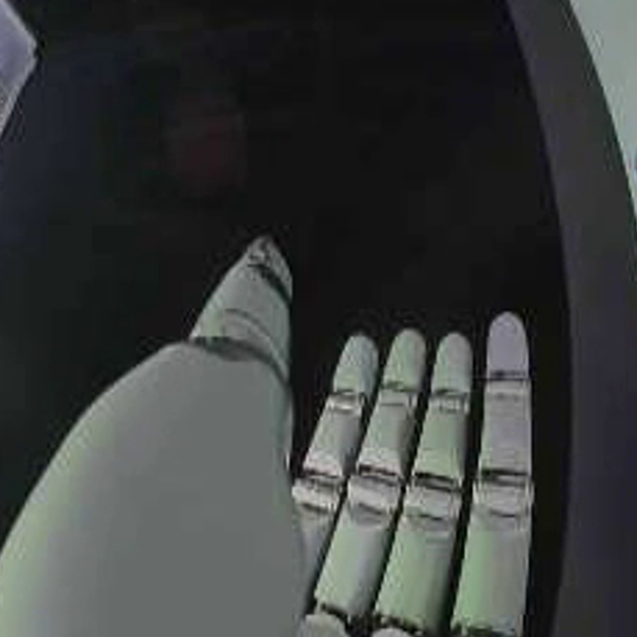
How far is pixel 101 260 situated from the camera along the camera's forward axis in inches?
31.15

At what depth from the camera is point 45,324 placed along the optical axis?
2.511 ft

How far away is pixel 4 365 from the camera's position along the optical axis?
75.1cm

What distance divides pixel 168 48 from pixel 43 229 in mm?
576

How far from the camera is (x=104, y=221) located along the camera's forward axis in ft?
2.715

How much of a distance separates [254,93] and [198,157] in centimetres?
18.7

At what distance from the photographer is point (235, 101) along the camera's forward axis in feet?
2.844

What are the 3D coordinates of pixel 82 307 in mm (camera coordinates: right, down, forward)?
(-541, -36, 760)

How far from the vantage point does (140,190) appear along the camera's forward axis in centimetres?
83.5

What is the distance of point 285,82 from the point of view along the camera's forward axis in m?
0.851

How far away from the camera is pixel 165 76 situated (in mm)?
956

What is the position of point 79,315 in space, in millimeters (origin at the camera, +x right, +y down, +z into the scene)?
(-546, -20, 755)

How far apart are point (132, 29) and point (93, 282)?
2.694ft

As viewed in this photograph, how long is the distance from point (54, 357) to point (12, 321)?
0.220 meters

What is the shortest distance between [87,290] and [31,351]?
20.4cm

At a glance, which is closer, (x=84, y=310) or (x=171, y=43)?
(x=84, y=310)

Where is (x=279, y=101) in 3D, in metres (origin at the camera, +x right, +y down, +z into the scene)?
(-0.075, -0.406, 0.837)

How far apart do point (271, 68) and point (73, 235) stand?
60.8 centimetres

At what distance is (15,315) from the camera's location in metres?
0.792
